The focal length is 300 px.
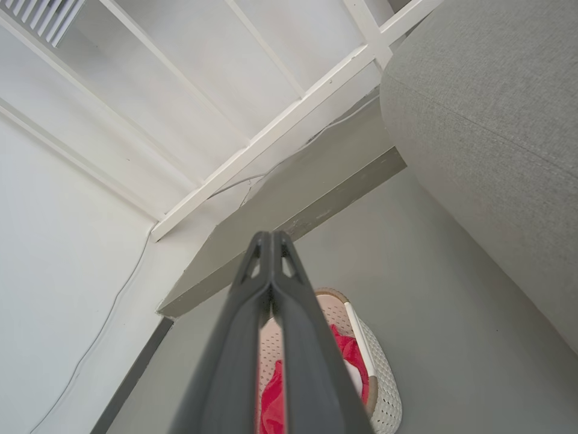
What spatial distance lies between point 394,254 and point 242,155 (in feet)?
1.553

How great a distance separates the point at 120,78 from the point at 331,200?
645 millimetres

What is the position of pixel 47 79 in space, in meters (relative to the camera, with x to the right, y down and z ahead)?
(-0.645, -0.370, 0.715)

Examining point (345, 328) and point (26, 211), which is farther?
point (26, 211)

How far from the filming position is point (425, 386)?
451 millimetres

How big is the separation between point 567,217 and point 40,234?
104.7cm

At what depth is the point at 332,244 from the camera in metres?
0.749

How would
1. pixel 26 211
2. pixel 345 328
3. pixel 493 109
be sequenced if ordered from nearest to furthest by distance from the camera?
1. pixel 493 109
2. pixel 345 328
3. pixel 26 211

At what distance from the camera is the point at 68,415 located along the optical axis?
0.826m

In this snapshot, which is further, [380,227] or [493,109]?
[380,227]

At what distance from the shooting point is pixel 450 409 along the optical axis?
417 mm

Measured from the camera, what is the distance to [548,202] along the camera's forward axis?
0.691 feet

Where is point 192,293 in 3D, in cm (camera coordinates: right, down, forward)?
(-32.0, 25.7, 95.7)

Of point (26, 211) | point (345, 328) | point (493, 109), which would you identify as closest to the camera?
point (493, 109)

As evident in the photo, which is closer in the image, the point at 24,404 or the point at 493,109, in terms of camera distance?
the point at 493,109

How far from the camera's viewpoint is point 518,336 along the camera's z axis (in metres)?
0.417

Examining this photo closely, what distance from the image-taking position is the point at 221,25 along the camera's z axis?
71.5 cm

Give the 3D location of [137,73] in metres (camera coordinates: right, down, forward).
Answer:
(-0.403, -0.383, 0.747)

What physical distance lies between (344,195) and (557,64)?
0.565 metres

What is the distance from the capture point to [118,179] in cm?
86.8

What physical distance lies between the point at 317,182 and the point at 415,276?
0.370 metres

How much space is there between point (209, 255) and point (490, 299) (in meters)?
0.788

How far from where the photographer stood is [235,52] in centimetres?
75.2
